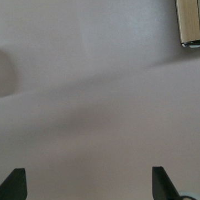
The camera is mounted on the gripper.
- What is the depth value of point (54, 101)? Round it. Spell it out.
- sixty-two centimetres
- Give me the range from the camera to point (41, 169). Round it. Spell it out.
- sixty-seven centimetres
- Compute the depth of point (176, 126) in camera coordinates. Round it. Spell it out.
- sixty-one centimetres
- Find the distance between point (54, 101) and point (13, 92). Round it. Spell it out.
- twelve centimetres
